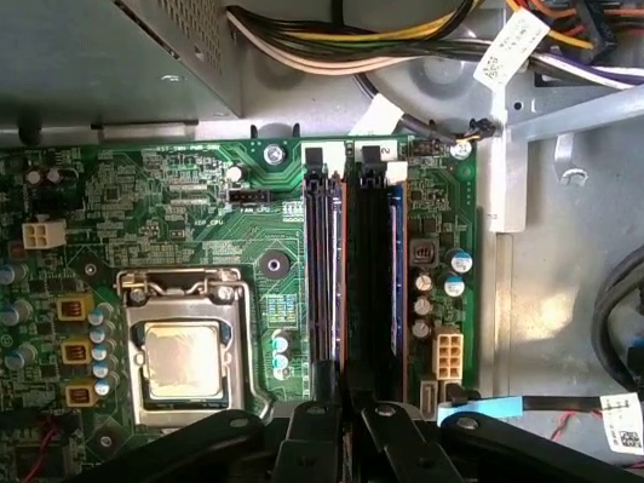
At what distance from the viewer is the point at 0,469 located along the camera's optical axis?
20.0 cm

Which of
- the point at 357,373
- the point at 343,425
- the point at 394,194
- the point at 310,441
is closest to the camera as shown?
the point at 310,441

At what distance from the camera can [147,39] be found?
87 millimetres

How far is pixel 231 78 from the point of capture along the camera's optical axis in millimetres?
169

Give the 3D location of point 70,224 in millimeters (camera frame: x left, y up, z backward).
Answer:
(101, 7, -188)

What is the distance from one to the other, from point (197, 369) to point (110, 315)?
42 mm

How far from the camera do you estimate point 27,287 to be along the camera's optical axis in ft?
0.625

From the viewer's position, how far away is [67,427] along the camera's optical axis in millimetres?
197

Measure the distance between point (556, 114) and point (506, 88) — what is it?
0.043 meters

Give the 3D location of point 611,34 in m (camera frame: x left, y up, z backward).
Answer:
(-0.098, 0.070, -0.165)

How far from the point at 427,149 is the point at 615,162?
3.39 inches

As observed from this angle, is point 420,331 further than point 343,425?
Yes

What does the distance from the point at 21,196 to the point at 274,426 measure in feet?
0.473

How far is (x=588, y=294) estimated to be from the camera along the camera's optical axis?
0.212 m

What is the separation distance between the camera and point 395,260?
17.0 centimetres

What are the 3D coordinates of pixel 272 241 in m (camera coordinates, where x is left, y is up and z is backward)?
(0.020, 0.000, -0.190)

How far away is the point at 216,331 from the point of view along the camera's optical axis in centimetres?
19.0

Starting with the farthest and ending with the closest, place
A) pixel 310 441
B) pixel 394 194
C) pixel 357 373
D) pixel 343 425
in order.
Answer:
1. pixel 394 194
2. pixel 357 373
3. pixel 343 425
4. pixel 310 441

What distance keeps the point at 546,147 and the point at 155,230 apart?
0.539ft

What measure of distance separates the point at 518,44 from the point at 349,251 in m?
0.088

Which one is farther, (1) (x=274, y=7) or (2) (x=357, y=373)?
(1) (x=274, y=7)

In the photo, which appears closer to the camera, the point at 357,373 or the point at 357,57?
the point at 357,373

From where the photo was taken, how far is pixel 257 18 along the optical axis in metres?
0.168
